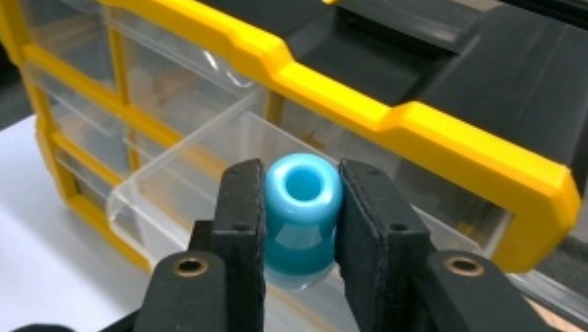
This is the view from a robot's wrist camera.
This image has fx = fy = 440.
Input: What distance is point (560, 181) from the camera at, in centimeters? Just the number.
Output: 16.0
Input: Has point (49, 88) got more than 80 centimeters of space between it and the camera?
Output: No.
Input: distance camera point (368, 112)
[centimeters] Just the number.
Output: 18.7
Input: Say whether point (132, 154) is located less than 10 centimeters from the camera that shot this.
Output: No.
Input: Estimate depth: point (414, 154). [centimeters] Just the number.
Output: 17.8
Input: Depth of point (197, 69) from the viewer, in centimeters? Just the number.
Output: 22.5
